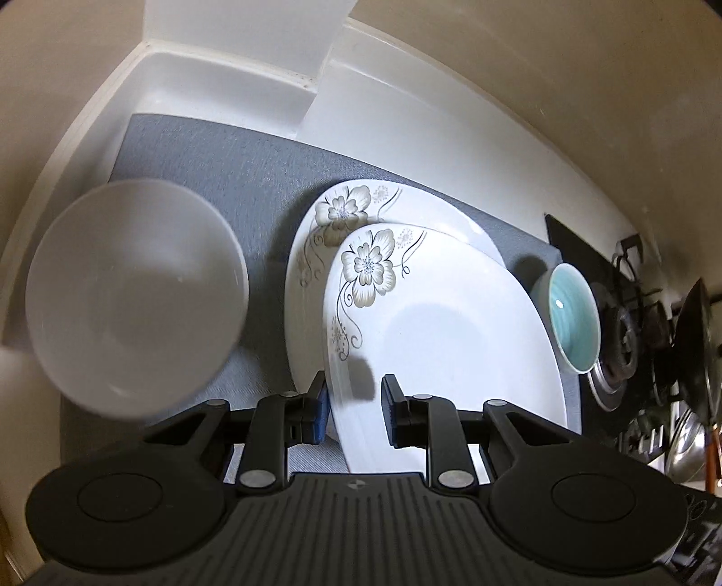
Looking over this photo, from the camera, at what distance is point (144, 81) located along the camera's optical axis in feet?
0.552

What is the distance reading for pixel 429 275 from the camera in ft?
0.655

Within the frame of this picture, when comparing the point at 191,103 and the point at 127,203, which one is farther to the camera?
the point at 191,103

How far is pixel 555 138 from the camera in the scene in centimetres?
37.1

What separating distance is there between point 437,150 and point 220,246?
0.261 metres

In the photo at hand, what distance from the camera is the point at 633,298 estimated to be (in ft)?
1.744

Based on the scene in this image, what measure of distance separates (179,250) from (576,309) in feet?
1.287

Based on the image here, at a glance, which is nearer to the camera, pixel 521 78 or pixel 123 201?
pixel 123 201

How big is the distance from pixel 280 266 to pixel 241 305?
0.202 feet

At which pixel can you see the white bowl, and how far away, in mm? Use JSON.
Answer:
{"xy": [136, 293], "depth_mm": 155}

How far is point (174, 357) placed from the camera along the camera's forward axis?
0.505 ft

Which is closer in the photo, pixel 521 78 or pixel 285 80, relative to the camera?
pixel 285 80

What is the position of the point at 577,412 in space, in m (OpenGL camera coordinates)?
(0.260, -0.129, -0.322)

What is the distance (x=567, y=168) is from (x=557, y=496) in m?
0.514

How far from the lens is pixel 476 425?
90mm

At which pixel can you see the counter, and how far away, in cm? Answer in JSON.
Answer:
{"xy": [406, 126], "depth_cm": 31.5}

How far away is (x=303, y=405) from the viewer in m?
0.103

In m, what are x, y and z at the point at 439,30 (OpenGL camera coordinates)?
(0.086, 0.290, -0.262)

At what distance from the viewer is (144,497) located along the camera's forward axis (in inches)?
1.89
